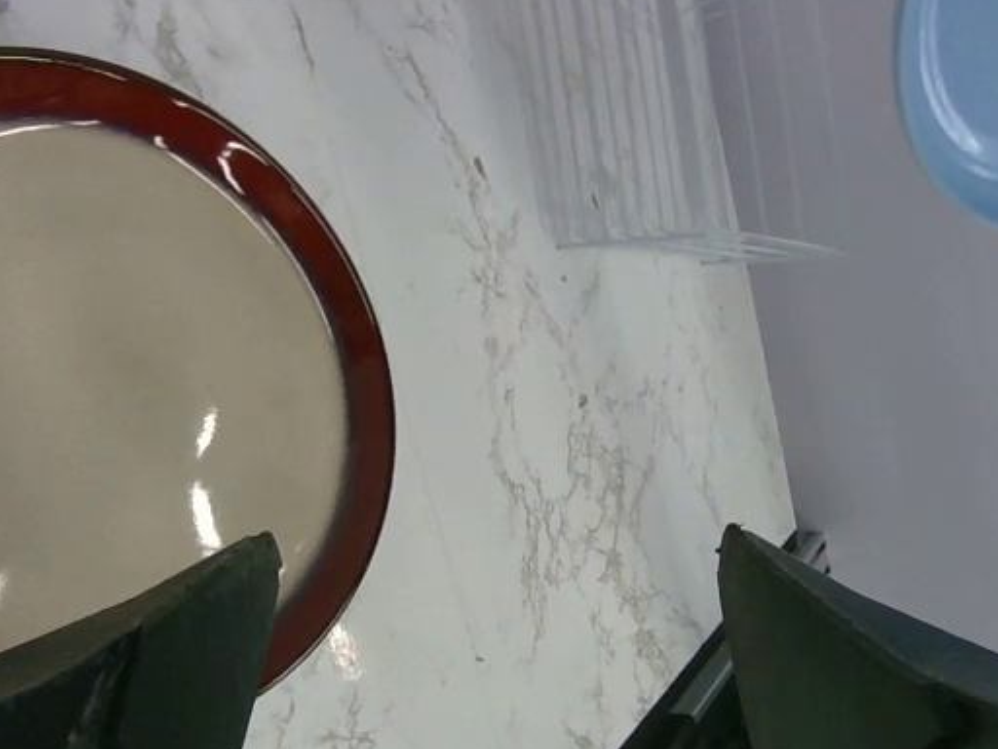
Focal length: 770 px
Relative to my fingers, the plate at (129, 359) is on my left.
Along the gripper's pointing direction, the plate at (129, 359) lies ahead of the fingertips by 4 inches.
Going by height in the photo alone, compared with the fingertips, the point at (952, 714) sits lower.
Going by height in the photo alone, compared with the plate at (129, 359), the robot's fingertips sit lower.
